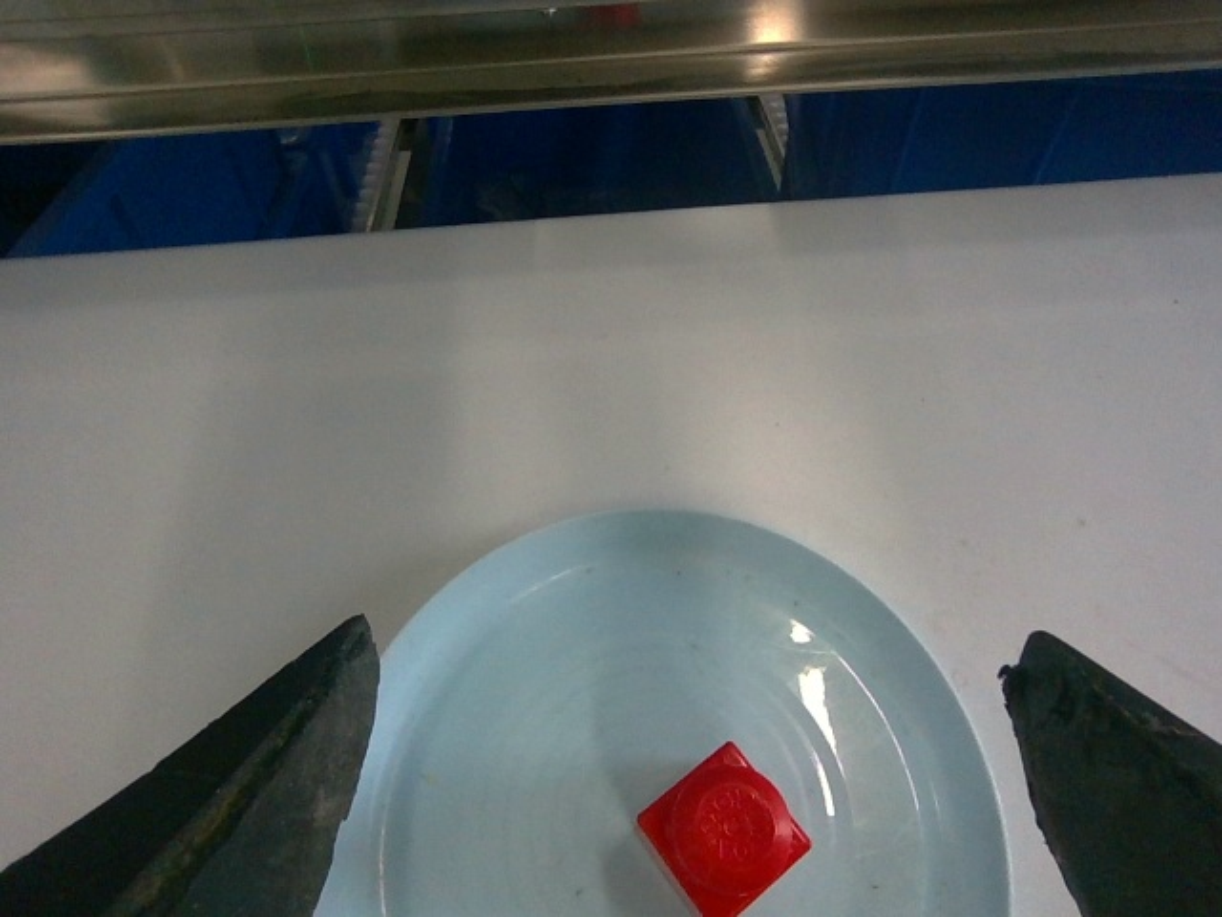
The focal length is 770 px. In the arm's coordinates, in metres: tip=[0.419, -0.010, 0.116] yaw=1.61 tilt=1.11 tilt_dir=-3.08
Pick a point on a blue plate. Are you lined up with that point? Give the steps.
Blue plate: pixel (499, 767)
Spot straight below the gripper: (677, 789)
Offset right in the image ≈ -0.050 m
Offset up in the image ≈ 0.014 m
Image right, in the arm's axes = (cos(yaw), sin(yaw)) = (cos(1.61), sin(1.61)) = (-0.039, 0.999)
Image up, in the arm's axes = (-sin(yaw), cos(yaw)) = (-0.999, -0.039)
Move = offset right × image right + offset up × image up = -0.050 × (-0.039, 0.999) + 0.014 × (-0.999, -0.039) = (-0.012, -0.050) m
Goal = tip + move = (0.419, -0.010) + (-0.012, -0.050) = (0.407, -0.060) m
Distance to move = √((-0.012)² + (-0.050)²) = 0.051 m
Lined up (within 0.02 m)? 0.051 ≥ 0.02, so no
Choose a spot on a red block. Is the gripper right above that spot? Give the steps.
Red block: pixel (726, 828)
Spot straight below the gripper: (677, 789)
Offset right in the image ≈ 0.011 m
Offset up in the image ≈ -0.008 m
Image right, in the arm's axes = (cos(yaw), sin(yaw)) = (cos(1.61), sin(1.61)) = (-0.039, 0.999)
Image up, in the arm's axes = (-sin(yaw), cos(yaw)) = (-0.999, -0.039)
Move = offset right × image right + offset up × image up = 0.011 × (-0.039, 0.999) + (-0.008) × (-0.999, -0.039) = (0.008, 0.011) m
Goal = tip + move = (0.419, -0.010) + (0.008, 0.011) = (0.427, 0.001) m
Distance to move = √(0.008² + 0.011²) = 0.014 m
Lined up (within 0.02 m)? 0.014 < 0.02, so yes
